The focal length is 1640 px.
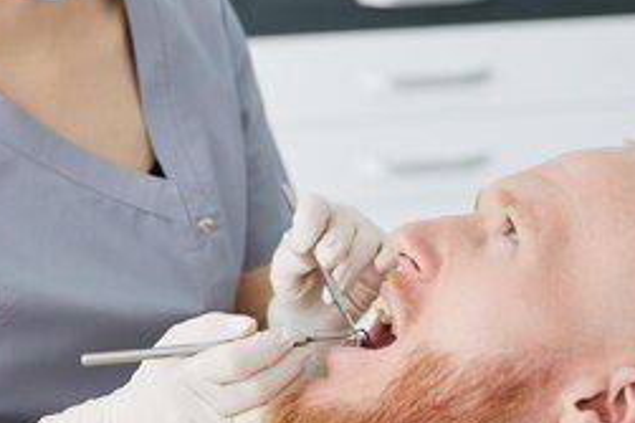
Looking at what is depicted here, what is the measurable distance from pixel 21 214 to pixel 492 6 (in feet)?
4.13

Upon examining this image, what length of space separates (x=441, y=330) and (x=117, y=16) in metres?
0.44

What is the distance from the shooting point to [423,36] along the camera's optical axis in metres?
2.38

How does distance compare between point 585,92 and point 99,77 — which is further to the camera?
point 585,92

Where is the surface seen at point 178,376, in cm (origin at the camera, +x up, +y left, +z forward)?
(-11, 9, 109)

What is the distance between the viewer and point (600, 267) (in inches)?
43.9

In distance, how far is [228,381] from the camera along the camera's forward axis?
3.53ft

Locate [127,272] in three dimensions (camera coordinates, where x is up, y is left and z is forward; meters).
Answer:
(-0.05, 0.15, 1.30)

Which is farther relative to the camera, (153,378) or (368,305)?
(368,305)

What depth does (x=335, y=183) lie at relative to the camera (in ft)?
7.94

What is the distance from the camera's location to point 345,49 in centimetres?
236

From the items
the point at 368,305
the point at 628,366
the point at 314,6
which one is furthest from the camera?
the point at 314,6

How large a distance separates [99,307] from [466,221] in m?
0.29

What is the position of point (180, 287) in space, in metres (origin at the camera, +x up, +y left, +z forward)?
(-0.06, 0.11, 1.33)

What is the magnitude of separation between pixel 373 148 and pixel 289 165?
0.13 metres

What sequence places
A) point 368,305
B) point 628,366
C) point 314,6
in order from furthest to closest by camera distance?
point 314,6
point 368,305
point 628,366

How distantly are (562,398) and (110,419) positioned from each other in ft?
1.00

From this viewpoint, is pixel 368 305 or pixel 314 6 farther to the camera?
pixel 314 6

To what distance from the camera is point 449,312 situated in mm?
1156

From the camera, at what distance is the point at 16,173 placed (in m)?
1.27

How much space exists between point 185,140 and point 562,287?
388mm

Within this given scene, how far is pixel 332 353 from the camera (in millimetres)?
1181

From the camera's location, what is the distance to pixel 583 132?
2.48 m
